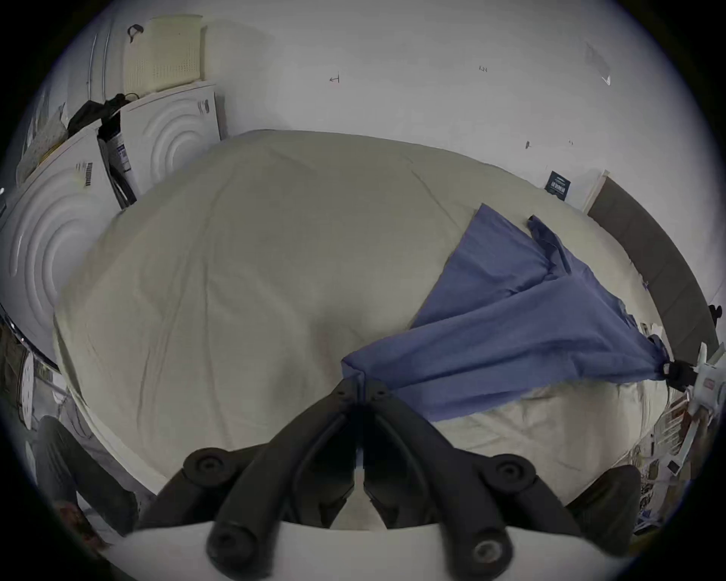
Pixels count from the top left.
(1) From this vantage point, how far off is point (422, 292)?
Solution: 23.3 cm
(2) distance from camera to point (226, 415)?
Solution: 13.6 cm
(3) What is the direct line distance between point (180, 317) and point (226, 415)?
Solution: 12.6 cm
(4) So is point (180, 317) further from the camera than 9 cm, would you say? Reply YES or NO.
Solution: YES
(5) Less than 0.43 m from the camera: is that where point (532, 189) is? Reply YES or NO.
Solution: NO
